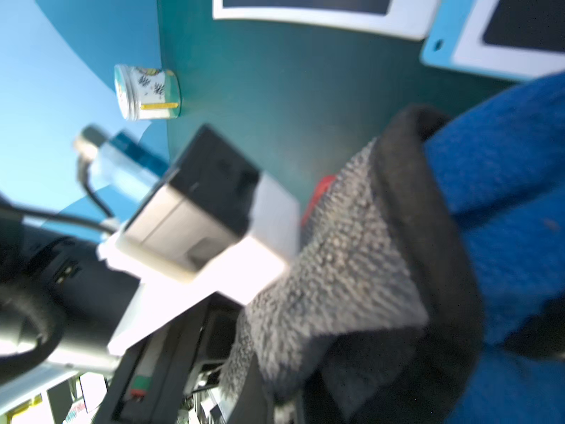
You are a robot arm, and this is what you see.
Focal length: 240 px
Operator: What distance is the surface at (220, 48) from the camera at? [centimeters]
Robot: 28.4 cm
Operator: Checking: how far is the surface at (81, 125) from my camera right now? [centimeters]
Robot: 45.7 cm
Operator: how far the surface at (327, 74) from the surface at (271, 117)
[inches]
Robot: 3.1 in
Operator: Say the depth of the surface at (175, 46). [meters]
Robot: 0.381 m
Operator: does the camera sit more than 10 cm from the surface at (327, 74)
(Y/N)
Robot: Y
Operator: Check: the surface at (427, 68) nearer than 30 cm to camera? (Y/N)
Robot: Y
